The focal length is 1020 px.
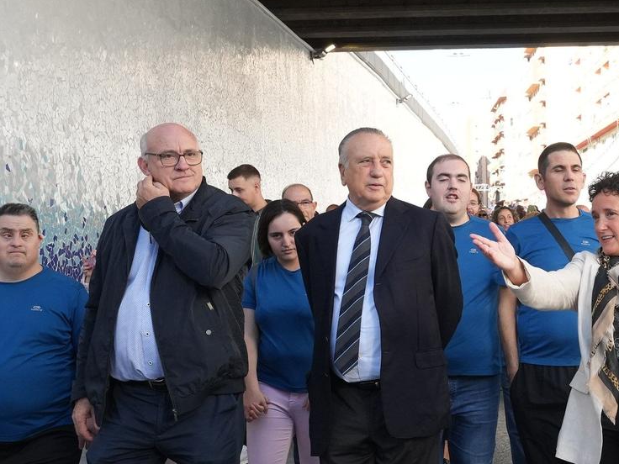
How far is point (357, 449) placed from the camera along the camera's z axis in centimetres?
381

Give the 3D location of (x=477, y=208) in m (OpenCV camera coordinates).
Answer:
(1.17, -0.17, 7.09)

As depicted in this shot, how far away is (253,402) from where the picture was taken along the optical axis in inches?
183

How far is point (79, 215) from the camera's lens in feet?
34.5

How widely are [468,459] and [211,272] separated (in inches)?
65.5

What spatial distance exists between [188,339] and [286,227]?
4.53 ft

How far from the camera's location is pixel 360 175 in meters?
3.86

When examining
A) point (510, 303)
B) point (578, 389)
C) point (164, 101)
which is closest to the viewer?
point (578, 389)

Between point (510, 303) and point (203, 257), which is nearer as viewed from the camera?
point (203, 257)

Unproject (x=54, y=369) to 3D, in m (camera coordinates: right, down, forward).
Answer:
(-0.97, 0.54, 4.28)

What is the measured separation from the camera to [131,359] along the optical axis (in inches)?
148

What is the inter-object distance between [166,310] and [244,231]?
15.5 inches

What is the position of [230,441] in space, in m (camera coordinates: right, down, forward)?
(-0.28, 0.77, 3.85)

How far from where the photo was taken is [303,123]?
20432mm

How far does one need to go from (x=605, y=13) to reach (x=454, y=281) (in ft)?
49.3

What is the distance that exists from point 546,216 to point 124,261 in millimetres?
1974

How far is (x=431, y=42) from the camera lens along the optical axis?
21.3 metres

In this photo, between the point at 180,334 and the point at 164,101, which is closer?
the point at 180,334

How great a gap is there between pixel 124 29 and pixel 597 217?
8.99m

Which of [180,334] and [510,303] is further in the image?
[510,303]

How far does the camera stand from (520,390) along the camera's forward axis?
4.34 m

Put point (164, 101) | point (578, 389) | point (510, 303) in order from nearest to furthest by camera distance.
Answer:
point (578, 389), point (510, 303), point (164, 101)

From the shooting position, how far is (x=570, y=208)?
186 inches
